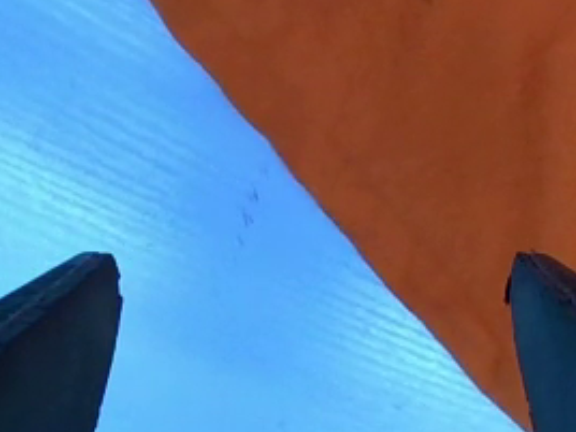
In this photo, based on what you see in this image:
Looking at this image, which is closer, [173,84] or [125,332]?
[173,84]

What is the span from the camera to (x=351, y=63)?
233mm

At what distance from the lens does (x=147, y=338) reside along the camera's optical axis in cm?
26.4

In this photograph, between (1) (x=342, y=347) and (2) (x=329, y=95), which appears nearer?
(2) (x=329, y=95)

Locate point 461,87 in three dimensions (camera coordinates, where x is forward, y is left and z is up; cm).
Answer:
(23.5, -4.9, 3.7)

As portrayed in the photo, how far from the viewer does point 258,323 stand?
0.262 metres

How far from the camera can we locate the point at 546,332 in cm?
12.6

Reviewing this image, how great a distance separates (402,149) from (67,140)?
9.6cm

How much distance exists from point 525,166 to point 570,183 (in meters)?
0.015

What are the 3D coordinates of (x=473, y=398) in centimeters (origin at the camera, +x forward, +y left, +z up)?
(27.0, -6.0, -5.9)

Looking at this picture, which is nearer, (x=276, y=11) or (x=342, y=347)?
(x=276, y=11)

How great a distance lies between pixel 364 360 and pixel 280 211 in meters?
0.056

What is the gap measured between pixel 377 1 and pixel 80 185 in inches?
3.94

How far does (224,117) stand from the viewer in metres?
0.240

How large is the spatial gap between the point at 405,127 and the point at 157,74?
0.071 m

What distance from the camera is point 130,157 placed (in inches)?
9.64

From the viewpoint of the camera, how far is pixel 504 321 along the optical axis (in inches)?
10.12

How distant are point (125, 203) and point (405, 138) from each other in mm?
84

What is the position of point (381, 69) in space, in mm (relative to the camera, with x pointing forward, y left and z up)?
(234, -26, 41)

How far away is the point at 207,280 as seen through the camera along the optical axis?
25.7 cm

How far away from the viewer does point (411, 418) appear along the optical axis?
0.272 metres
